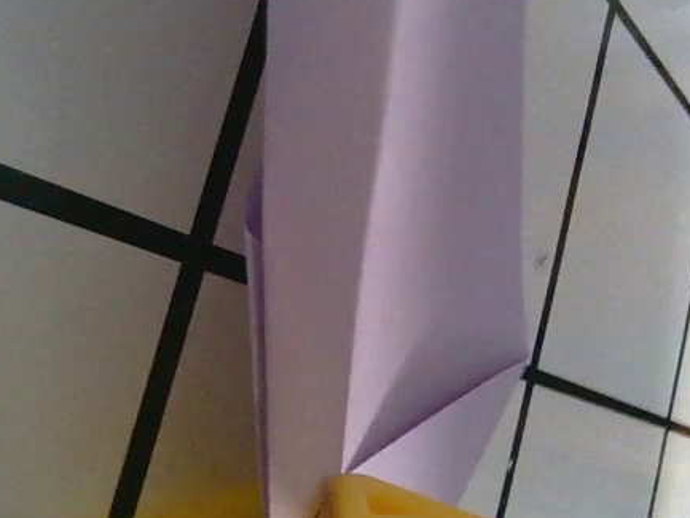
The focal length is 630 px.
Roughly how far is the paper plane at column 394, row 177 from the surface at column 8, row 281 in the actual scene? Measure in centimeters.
6.4cm.
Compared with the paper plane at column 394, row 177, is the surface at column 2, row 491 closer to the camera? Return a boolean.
True
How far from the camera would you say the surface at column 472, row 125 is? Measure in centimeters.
12.7cm.
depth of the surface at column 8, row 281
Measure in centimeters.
7.0cm.
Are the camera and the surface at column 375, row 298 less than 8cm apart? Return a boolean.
False
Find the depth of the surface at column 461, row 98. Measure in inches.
4.9in.
